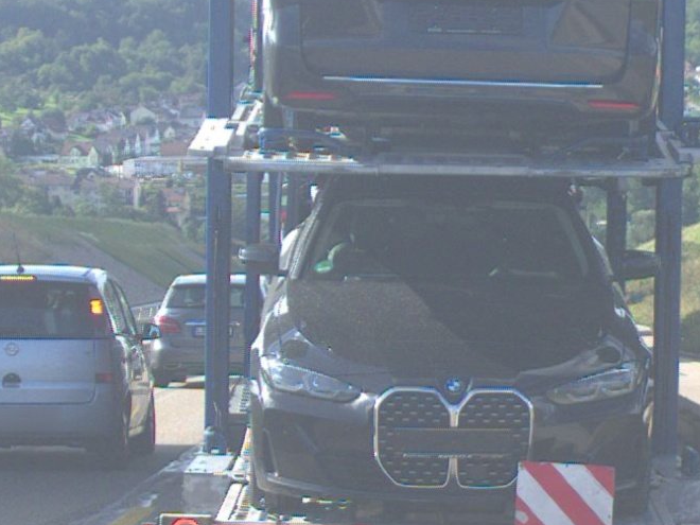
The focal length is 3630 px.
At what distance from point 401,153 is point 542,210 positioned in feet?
3.40

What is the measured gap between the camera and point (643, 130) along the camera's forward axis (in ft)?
56.0

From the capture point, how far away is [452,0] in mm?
16205

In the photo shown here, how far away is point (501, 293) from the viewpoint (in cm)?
1633

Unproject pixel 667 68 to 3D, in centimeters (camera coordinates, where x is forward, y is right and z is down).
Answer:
(1622, 142, -86)

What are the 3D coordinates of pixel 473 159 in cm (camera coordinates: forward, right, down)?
(1673, 57, -47)

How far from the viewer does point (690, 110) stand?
1674cm

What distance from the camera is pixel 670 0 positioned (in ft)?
53.1

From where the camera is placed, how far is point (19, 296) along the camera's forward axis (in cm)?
2744

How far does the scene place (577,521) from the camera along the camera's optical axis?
50.7ft

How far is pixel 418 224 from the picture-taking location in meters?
16.1

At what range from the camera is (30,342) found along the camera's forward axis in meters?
27.2

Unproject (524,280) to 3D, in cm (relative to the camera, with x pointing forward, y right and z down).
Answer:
(1640, 79, 8)

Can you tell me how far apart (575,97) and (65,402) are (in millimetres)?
11539

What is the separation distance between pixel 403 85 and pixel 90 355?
1128 cm

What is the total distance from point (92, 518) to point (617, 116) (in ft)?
23.7
